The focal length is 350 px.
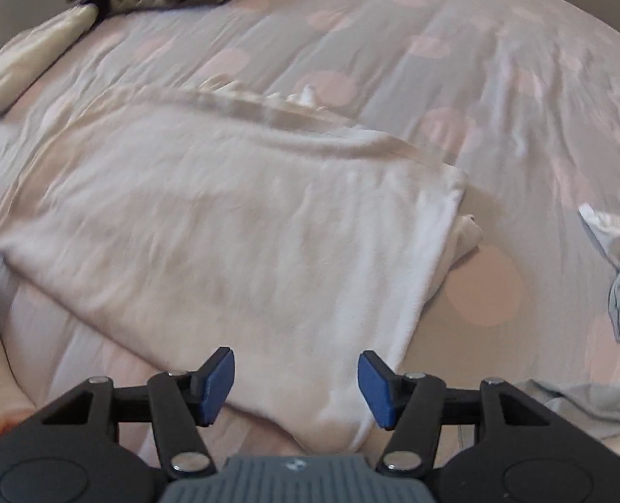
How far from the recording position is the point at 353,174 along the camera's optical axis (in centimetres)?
32.8

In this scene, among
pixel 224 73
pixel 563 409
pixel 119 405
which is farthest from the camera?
pixel 224 73

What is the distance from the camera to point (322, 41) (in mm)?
440

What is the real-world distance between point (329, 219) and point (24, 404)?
12.45 inches

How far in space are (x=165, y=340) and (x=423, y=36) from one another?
0.519 m

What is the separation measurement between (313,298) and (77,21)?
2.317 ft

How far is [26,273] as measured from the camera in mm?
295

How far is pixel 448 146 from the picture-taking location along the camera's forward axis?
0.345m

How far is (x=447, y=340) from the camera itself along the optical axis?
0.256 m

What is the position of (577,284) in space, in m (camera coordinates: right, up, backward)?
(0.252, -0.027, -0.270)

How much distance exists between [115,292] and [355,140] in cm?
26.7

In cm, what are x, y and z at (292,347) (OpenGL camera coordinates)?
(-1.3, -7.0, -25.8)

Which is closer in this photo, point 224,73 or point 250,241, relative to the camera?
point 250,241

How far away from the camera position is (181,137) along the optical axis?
362mm

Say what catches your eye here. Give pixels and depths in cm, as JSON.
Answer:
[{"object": "bed sheet", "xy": [472, 68], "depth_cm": 41.5}]

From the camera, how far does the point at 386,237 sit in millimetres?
298

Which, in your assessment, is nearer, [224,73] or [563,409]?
[563,409]

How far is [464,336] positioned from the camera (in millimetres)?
256
